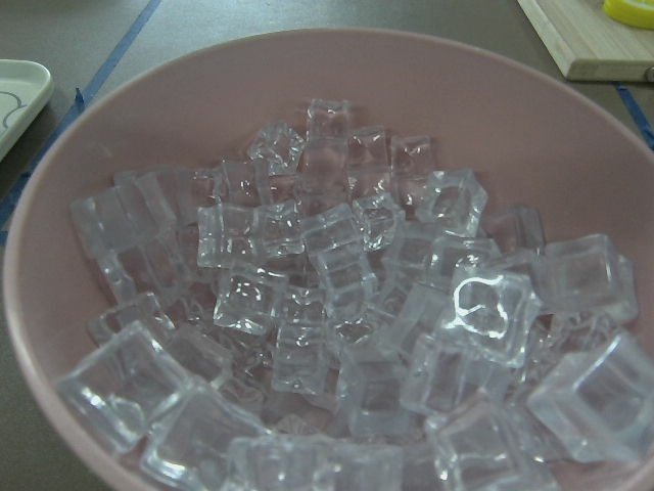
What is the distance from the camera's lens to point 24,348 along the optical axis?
0.362 feet

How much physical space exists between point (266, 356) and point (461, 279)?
0.079 metres

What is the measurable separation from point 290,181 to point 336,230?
0.106 ft

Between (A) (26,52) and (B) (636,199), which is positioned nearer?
(B) (636,199)

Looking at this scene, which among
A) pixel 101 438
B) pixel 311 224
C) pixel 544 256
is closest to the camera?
pixel 101 438

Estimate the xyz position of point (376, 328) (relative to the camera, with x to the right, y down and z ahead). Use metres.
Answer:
(0.019, 0.031, 0.186)

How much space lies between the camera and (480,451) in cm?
12.0

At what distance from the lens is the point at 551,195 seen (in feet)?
0.655

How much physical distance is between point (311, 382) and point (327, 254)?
5.6 centimetres

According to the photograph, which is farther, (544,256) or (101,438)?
(544,256)

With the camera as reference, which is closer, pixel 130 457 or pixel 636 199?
pixel 130 457

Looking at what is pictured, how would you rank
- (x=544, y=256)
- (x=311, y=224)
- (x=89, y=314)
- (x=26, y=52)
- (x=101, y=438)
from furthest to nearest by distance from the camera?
(x=26, y=52) > (x=311, y=224) > (x=544, y=256) > (x=89, y=314) > (x=101, y=438)

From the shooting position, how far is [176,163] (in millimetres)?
200

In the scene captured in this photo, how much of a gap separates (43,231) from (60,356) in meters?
0.042

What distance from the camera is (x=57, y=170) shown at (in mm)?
153

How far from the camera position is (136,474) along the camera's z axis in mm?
103

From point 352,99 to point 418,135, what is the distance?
3.6 cm

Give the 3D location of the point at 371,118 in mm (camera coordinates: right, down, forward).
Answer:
(21, -62, 227)

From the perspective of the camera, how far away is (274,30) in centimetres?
41.2

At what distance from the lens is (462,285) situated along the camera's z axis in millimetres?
167

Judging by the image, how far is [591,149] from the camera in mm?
181

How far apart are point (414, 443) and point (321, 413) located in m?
0.036

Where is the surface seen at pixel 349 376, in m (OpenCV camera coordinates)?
(0.008, 0.043, 0.159)
